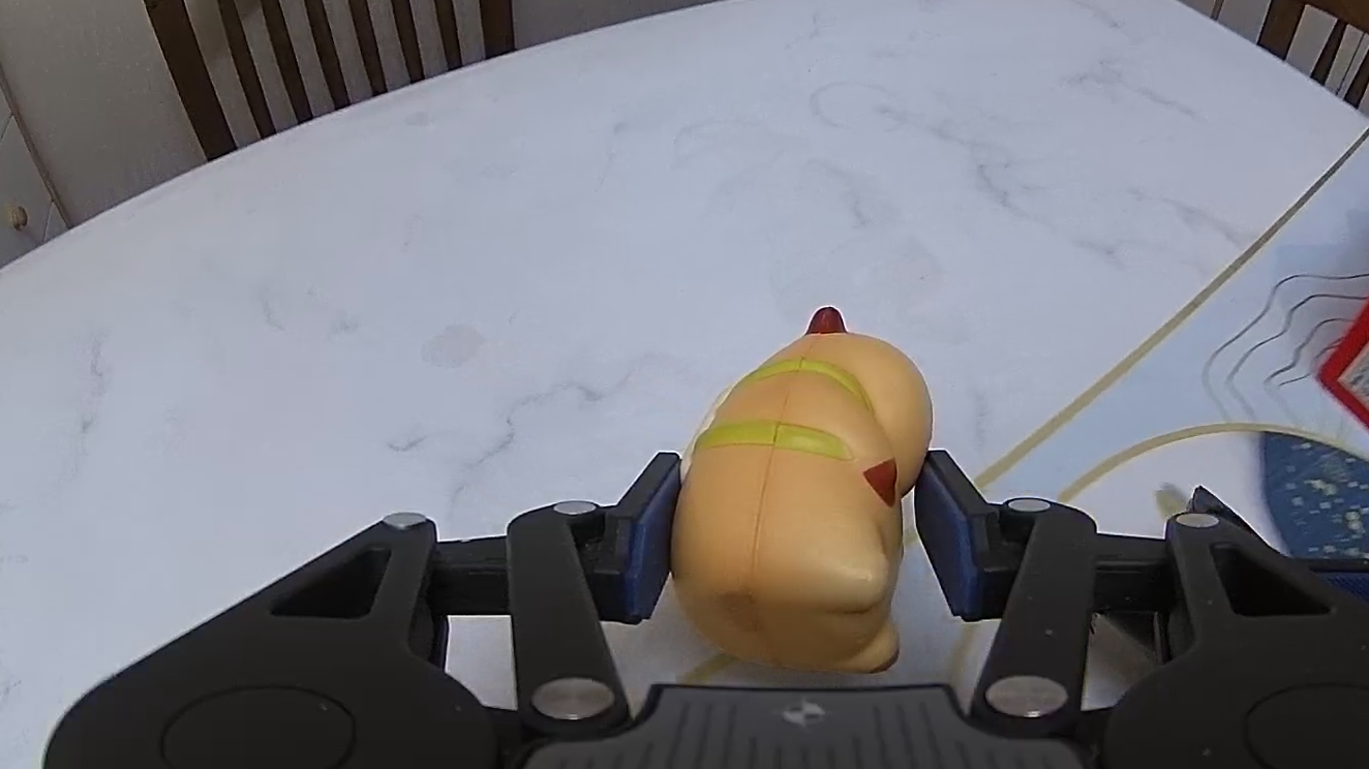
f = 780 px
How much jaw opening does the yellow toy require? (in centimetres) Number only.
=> 3.7
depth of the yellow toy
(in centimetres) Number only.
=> 12.6
